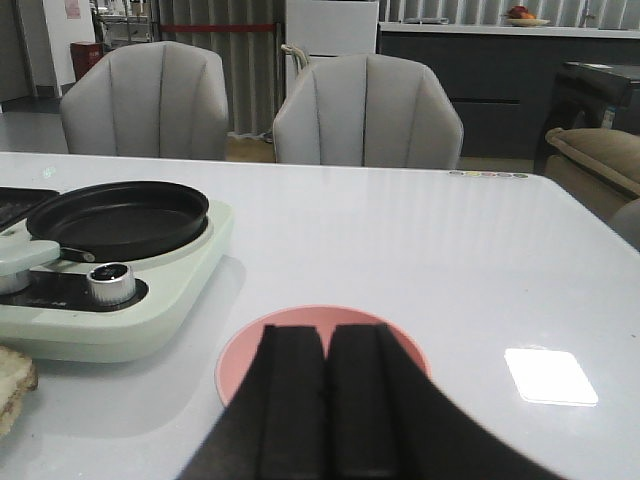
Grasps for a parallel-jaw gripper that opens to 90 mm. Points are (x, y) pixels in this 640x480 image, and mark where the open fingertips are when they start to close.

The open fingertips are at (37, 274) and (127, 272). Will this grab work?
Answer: No

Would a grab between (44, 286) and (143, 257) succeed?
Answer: No

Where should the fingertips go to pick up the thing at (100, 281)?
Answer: [[73, 296], [150, 284]]

